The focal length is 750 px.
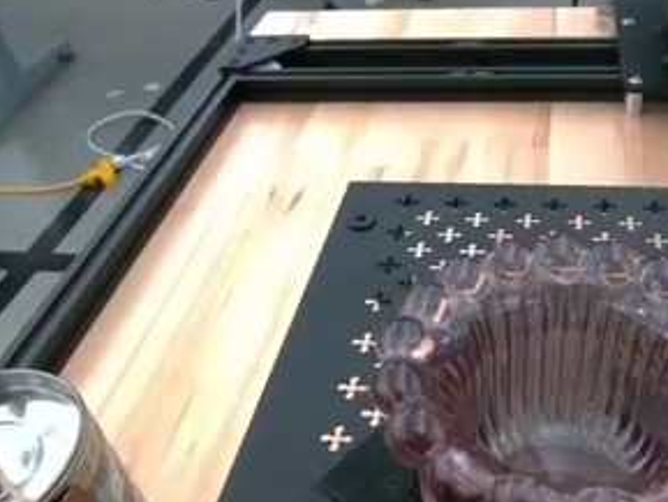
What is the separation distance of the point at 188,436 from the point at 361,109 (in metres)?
0.314

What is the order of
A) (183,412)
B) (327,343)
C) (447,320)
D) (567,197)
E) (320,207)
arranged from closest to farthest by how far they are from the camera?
1. (447,320)
2. (327,343)
3. (567,197)
4. (183,412)
5. (320,207)

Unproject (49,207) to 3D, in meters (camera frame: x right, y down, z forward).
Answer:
(-0.750, -0.112, 2.221)

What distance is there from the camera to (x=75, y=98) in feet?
9.022

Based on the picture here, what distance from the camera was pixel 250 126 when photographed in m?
0.603

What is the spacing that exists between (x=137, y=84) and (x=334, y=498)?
284.1 centimetres

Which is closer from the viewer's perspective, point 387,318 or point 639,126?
point 387,318

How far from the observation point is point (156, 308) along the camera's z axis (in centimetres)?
45.0

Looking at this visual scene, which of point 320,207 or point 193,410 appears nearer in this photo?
point 193,410

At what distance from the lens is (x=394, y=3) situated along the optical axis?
3.047m

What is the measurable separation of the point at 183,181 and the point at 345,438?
397 millimetres

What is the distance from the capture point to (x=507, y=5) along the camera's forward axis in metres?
2.921

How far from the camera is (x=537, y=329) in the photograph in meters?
0.071

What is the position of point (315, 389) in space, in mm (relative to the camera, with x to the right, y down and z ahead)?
(-4, 35, 190)

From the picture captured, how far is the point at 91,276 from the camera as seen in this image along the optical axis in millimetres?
459

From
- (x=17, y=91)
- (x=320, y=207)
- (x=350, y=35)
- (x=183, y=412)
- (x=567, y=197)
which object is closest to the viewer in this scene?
(x=567, y=197)

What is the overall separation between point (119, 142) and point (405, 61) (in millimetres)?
1966

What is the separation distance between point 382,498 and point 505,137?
19.19 inches

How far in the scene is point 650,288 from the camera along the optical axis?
68 millimetres

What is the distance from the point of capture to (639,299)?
0.067 meters

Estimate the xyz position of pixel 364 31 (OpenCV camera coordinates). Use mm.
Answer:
(31, -201, 710)

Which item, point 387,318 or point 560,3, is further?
point 560,3

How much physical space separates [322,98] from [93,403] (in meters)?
0.312
